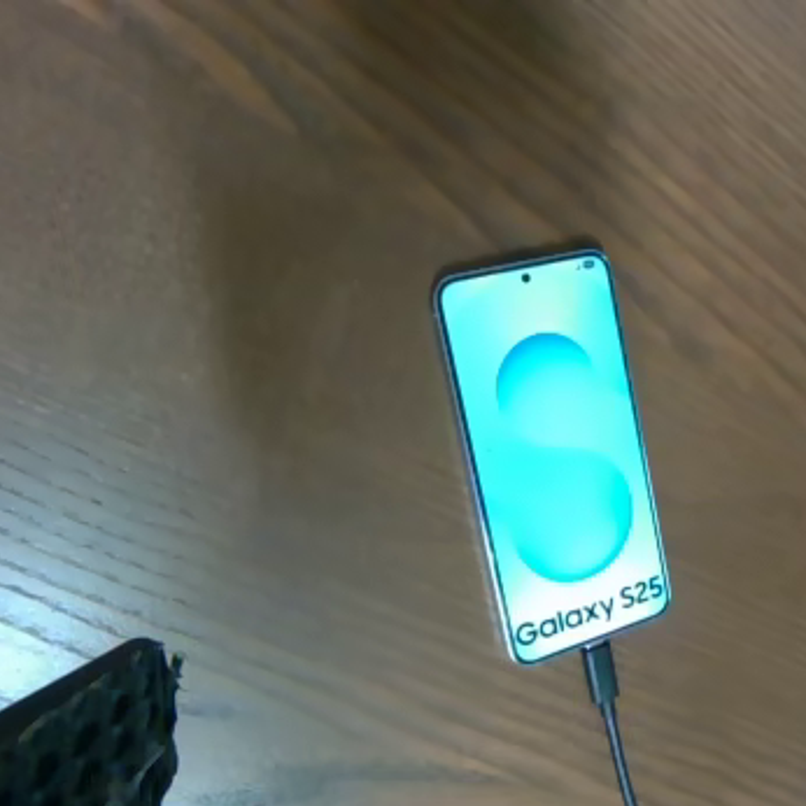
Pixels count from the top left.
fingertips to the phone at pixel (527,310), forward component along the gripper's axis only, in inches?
7.5in
